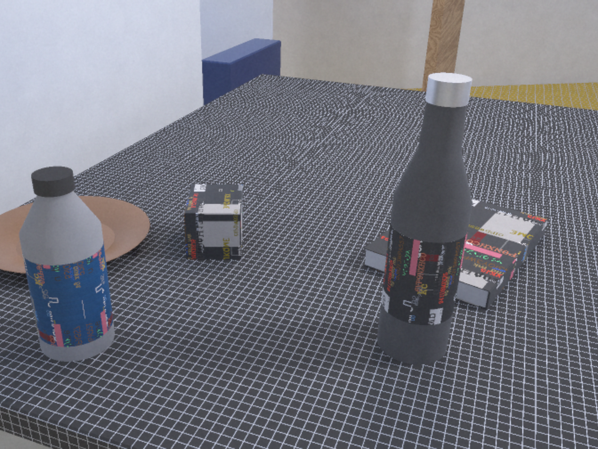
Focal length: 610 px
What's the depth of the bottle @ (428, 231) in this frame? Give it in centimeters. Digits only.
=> 45.5
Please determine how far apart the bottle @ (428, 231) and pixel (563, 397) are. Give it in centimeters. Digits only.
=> 17.2
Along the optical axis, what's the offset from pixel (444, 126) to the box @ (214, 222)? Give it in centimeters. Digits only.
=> 19.7
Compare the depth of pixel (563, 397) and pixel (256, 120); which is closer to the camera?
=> pixel (563, 397)
